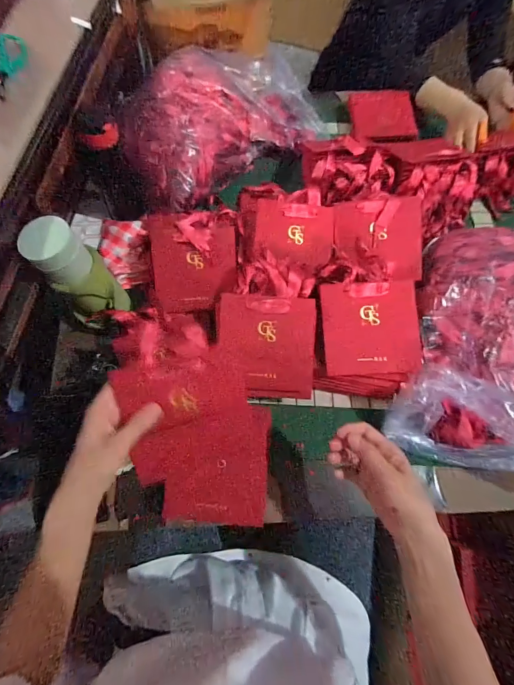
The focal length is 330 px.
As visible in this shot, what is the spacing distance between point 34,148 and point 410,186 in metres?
0.627

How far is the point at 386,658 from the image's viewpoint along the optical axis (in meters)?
0.545

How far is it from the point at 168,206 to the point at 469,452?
63.7cm

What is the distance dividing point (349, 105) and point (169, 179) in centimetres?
55.1

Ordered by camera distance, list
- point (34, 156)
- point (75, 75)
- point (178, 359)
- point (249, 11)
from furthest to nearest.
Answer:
point (249, 11)
point (75, 75)
point (34, 156)
point (178, 359)

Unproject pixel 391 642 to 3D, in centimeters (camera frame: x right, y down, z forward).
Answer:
(20.0, 45.3, 54.6)

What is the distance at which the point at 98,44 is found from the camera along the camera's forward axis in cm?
52.9

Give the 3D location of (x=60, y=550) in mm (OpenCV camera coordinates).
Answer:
(-198, 207, 327)

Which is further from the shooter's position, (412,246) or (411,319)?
(412,246)

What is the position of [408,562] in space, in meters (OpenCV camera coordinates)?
(0.157, 0.228, 0.372)

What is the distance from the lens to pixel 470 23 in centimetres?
83.7

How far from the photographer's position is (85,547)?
34.5 cm

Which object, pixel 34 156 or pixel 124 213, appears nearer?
pixel 34 156

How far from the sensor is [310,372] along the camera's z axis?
0.521 meters

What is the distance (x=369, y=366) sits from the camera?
20.28 inches

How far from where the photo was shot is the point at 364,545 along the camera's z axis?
23.28 inches

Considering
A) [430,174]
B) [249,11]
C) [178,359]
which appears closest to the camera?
[178,359]

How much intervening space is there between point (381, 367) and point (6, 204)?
557 mm

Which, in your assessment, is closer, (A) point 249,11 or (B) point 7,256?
(B) point 7,256

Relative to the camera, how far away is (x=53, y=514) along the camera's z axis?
0.316m

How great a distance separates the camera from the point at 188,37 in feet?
2.704

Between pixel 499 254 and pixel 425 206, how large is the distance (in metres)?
0.168

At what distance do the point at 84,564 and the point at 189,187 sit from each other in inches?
22.52
